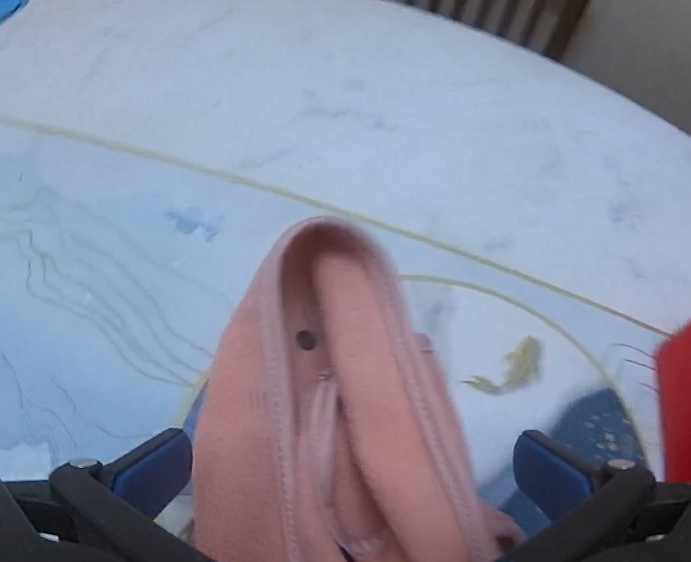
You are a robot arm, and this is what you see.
Operator: What depth does the camera see the surface at (395, 164) at in inches? Just the number.
Robot: 12.6
Operator: Please verify whether the lens is less than 6 in from the surface at (88, 486). (yes/no)
Robot: yes
Operator: How far away does the surface at (111, 347) sit from the point where this was shot in inches? Just the number.
Robot: 8.7
Operator: Depth to the surface at (90, 363), please. (in inches) Just the number.
Robot: 8.5
